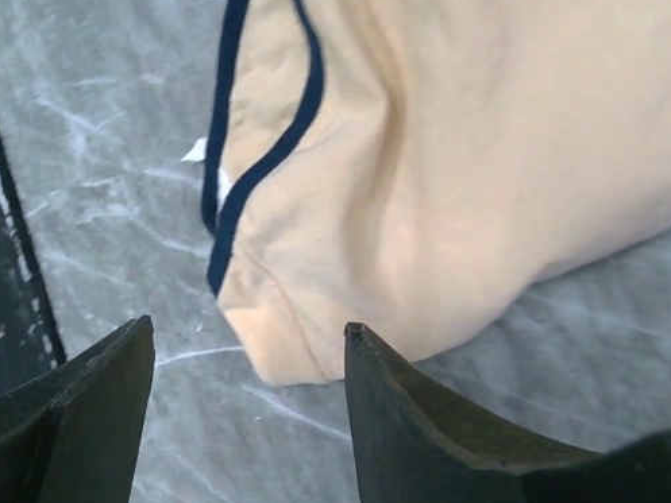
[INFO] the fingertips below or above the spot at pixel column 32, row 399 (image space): above
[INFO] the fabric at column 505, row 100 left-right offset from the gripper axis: right by 7 cm
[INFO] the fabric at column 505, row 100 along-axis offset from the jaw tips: 5 cm
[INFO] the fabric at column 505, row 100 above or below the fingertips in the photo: above
